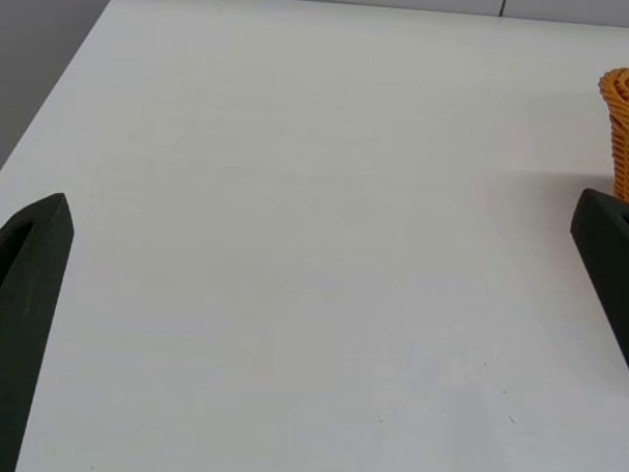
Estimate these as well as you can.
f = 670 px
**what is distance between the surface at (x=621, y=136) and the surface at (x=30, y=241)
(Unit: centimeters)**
40.0 cm

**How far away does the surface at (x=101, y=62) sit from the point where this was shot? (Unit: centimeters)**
57.7 cm

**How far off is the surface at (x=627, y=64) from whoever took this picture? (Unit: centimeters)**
67.5 cm

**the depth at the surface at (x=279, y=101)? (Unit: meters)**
0.557 m

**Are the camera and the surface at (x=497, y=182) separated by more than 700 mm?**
Nope

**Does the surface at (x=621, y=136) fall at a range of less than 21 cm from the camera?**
Nope

